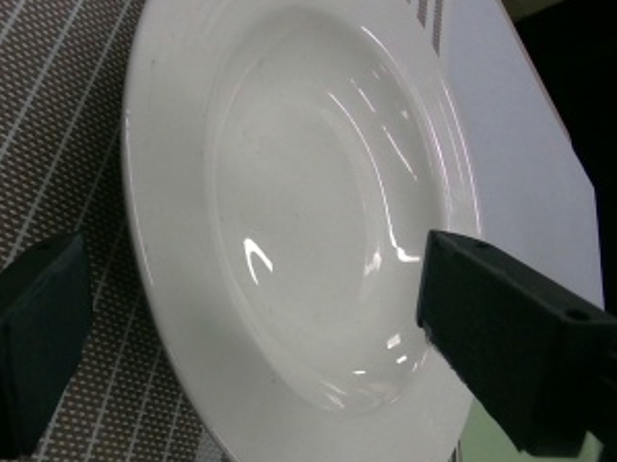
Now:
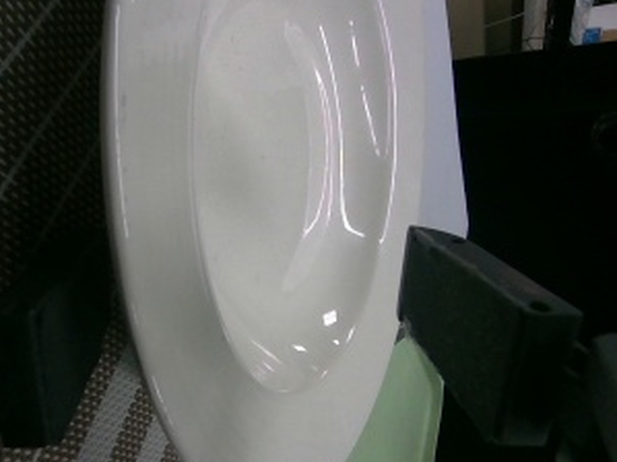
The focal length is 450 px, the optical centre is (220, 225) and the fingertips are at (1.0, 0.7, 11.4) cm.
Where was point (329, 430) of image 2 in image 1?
[406, 446]
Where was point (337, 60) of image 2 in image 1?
[354, 114]
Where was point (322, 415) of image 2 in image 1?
[396, 433]
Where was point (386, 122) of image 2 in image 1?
[423, 148]
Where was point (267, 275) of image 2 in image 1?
[326, 314]
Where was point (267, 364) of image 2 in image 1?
[330, 394]
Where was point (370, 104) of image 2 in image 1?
[397, 140]
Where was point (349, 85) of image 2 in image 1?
[373, 129]
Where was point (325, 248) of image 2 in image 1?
[381, 280]
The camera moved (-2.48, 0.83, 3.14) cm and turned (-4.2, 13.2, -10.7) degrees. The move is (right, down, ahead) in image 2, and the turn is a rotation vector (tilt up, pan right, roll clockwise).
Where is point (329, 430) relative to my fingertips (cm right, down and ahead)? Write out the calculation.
In image 1: (406, 446)
Lens distortion: small
Corrected for the turn = (406, 446) rotated by (4.2, -13.2, 10.7) degrees = (253, 415)
Disparity in x = 253 - 329 = -76 px
Pixels from centre = 253 - 220 = 33 px
Depth = (focal length * move right - pixels from centre * move ahead) / disparity = (450 * (-2.48) - 33 * 3.14) / (-76) = (-1116 - 103.62) / (-76) = -1219.62 / (-76) = 16.0 cm
Right of the camera = (x - centre x) * depth / focal length = (329 - 220) * 16.0 / 450 = 3.9 cm
Down from the camera = (y - centre y) * depth / focal length = (430 - 225) * 16.0 / 450 = 7.3 cm
Offset = (right, down, depth) - fingertips = (3.9, 7.3, 16.0) - (1.0, 0.7, 11.4) = (2.9, 6.6, 4.6) cm
Would closing now pinch that exact spot? no
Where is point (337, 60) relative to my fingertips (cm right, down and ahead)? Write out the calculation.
In image 1: (354, 114)
Lens distortion: small
Corrected for the turn = (354, 114) rotated by (4.2, -13.2, 10.7) degrees = (269, 101)
Disparity in x = 269 - 337 = -68 px
Pixels from centre = 269 - 220 = 49 px
Depth = (focal length * move right - pixels from centre * move ahead) / disparity = (450 * (-2.48) - 49 * 3.14) / (-68) = (-1116 - 153.86) / (-68) = -1269.86 / (-68) = 18.7 cm
Right of the camera = (x - centre x) * depth / focal length = (337 - 220) * 18.7 / 450 = 4.9 cm
Down from the camera = (y - centre y) * depth / focal length = (60 - 225) * 18.7 / 450 = -6.9 cm
Offset = (right, down, depth) - fingertips = (4.9, -6.9, 18.7) - (1.0, 0.7, 11.4) = (3.9, -7.6, 7.3) cm
Would closing now pinch that exact spot? no
